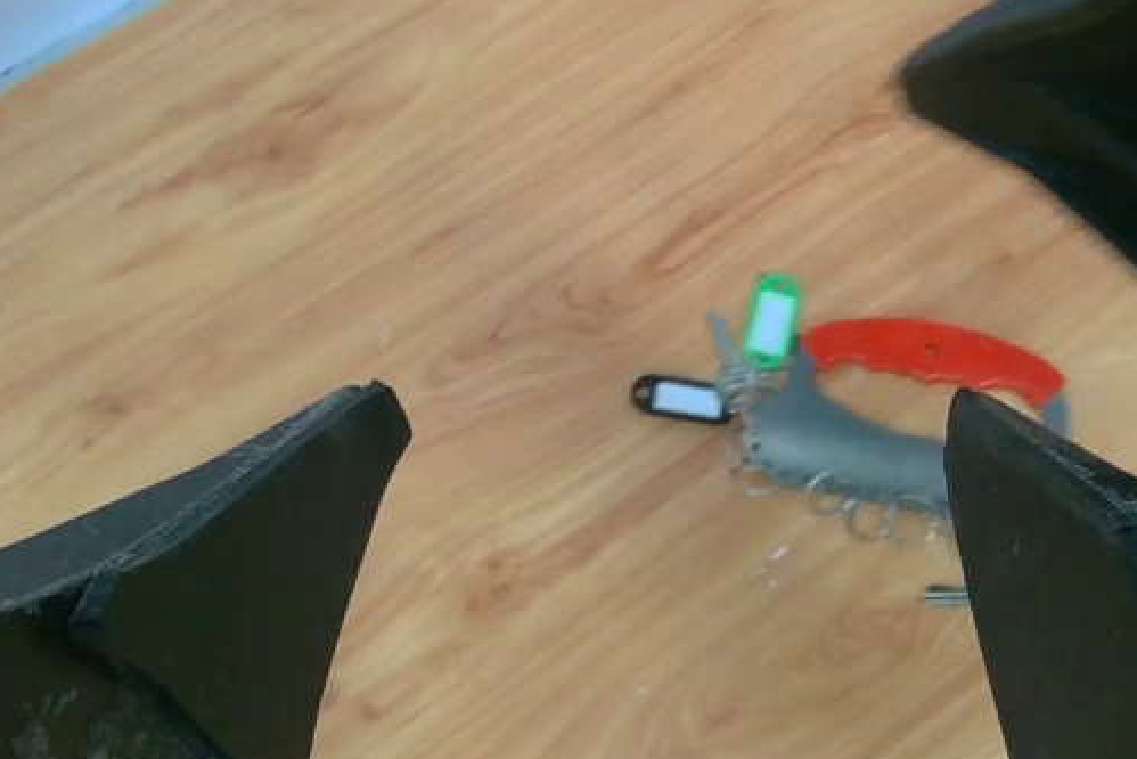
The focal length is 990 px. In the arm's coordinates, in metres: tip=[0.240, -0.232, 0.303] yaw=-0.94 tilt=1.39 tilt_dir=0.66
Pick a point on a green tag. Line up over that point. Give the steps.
Green tag: pixel (775, 299)
Going straight down, the gripper lands at: (755, 669)
Offset right in the image ≈ 0.015 m
Offset up in the image ≈ 0.165 m
Image right, in the arm's axes = (cos(yaw), sin(yaw)) = (cos(-0.94), sin(-0.94)) = (0.590, -0.808)
Image up, in the arm's axes = (-sin(yaw), cos(yaw)) = (0.808, 0.590)
Move = offset right × image right + offset up × image up = 0.015 × (0.590, -0.808) + 0.165 × (0.808, 0.590) = (0.142, 0.085) m
Target = tip + move = (0.240, -0.232) + (0.142, 0.085) = (0.382, -0.147) m
Distance to move = √(0.142² + 0.085²) = 0.165 m
Lined up already (within 0.02 m)? 0.165 ≥ 0.02, so no
